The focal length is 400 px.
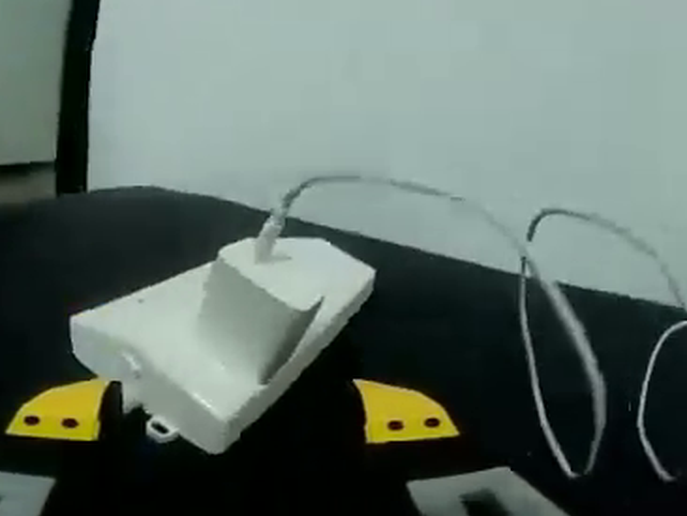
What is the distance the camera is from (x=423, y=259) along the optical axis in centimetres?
45.9

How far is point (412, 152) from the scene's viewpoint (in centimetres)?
47.5

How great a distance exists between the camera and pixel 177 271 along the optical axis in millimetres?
319

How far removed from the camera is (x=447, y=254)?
492mm

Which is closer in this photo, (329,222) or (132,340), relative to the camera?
(132,340)

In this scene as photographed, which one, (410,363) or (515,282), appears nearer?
(410,363)

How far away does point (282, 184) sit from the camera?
0.547 m

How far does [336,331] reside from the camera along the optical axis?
0.849ft

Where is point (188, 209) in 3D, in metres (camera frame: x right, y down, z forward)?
(-0.213, -0.066, 0.515)

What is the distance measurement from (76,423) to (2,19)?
0.775 m

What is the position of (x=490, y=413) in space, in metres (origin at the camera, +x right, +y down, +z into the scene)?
(0.088, 0.089, 0.204)

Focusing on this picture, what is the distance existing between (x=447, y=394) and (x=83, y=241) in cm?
35.1

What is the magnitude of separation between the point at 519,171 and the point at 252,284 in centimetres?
39.1

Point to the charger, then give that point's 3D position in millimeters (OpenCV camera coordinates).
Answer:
(259, 297), at (-32, 16, 153)

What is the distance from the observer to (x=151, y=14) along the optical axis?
0.534 m

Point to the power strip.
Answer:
(220, 338)

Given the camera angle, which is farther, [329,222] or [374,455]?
[329,222]

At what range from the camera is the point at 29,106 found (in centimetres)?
53.2

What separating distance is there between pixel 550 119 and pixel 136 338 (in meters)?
0.464
